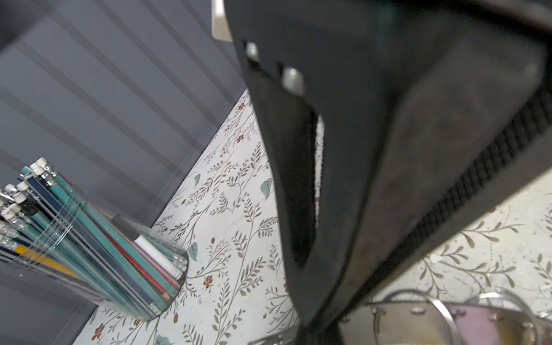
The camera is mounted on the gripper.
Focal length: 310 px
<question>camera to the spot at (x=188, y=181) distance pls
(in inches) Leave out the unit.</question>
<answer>21.2</answer>
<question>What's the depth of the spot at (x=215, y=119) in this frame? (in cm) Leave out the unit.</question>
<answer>61.9</answer>
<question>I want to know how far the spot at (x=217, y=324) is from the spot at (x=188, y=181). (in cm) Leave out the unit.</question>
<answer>26.3</answer>
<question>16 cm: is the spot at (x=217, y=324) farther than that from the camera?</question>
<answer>Yes.</answer>
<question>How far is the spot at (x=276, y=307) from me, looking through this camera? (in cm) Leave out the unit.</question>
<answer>29.1</answer>
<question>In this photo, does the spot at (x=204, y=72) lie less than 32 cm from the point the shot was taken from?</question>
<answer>No.</answer>
